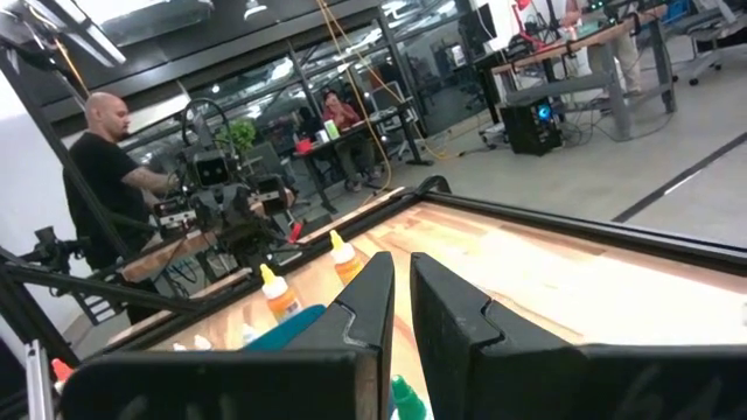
Question: What's the along-axis gap between the gripper tips and the bottle at (284, 303)?
Options: 185.9 centimetres | 29.1 centimetres | 54.0 centimetres | 100.2 centimetres
Answer: 29.1 centimetres

Question: Give the horizontal offset in the image from the fingertips to the bottle at (284, 303).
Options: right: 11.6 centimetres | left: 11.6 centimetres
Answer: left: 11.6 centimetres

Question: vertical gripper-frame offset to the bottle at (284, 303)?
Options: down: 21.1 centimetres | up: 21.1 centimetres
Answer: down: 21.1 centimetres

